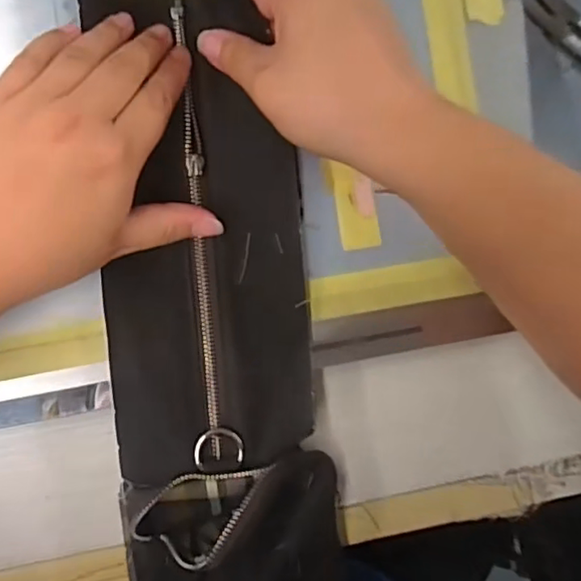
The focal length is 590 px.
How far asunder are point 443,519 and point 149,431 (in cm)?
20.3

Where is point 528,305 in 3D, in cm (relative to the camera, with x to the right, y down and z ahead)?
(12.0, 0.7, 32.6)

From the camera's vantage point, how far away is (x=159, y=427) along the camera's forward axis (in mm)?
331

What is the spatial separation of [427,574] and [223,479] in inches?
10.28

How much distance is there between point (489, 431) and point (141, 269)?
0.25 metres

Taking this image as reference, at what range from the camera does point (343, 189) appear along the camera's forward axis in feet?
1.20

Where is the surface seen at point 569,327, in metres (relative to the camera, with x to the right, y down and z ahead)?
(0.137, 0.018, 0.319)

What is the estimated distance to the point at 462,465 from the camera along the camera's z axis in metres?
0.41

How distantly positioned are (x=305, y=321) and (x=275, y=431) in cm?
6.6

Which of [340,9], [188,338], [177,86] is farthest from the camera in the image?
[188,338]

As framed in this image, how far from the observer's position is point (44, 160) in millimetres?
254

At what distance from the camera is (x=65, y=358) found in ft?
1.05

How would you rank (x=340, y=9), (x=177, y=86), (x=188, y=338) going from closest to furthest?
(x=340, y=9) < (x=177, y=86) < (x=188, y=338)

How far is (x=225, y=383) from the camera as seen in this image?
34.3 cm

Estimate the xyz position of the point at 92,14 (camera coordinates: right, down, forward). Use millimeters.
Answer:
(-109, -151, 305)

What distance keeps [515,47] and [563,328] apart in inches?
7.32

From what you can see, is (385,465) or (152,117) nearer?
(152,117)

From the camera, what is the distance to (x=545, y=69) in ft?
1.29

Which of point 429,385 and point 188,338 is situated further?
point 429,385

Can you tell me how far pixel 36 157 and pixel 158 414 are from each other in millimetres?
158

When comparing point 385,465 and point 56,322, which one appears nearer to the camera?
point 56,322

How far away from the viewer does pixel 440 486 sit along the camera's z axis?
0.40 m

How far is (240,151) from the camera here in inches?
13.37
